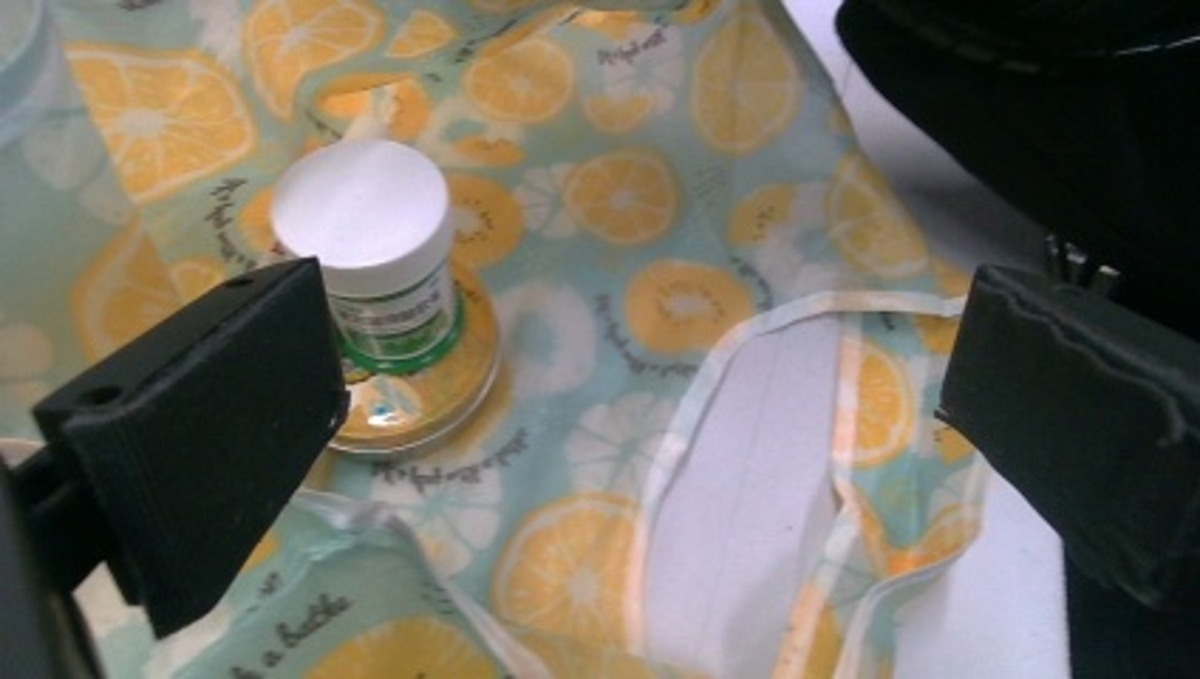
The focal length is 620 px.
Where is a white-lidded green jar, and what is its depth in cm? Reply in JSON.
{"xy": [360, 205], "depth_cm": 14.7}
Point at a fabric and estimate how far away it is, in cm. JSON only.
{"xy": [680, 219], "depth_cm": 25.3}
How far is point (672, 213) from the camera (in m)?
0.25
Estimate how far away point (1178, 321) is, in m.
0.22
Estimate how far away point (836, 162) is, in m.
0.22
